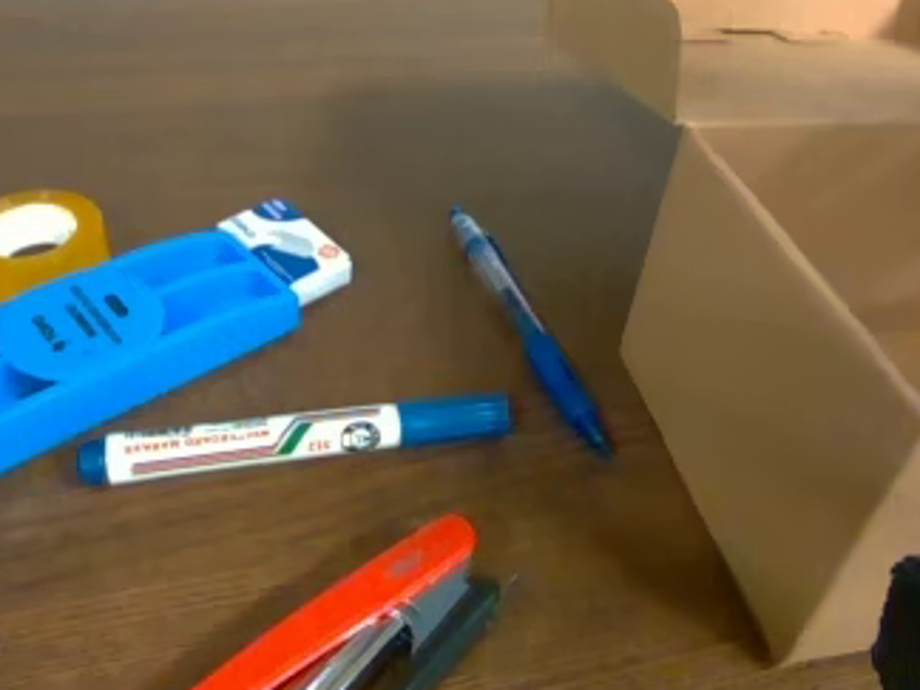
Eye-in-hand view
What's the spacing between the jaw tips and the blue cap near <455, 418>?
That's about 21.6 centimeters.
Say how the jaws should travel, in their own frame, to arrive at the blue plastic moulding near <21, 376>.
Shift 13.2 centimeters left, 8.3 centimeters down and 17.7 centimeters forward.
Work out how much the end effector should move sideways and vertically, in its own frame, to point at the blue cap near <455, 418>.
The sideways and vertical offset from the gripper's axis to the blue cap near <455, 418> is 0.6 centimeters right and 10.6 centimeters down.
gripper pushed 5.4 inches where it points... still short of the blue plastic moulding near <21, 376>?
Yes
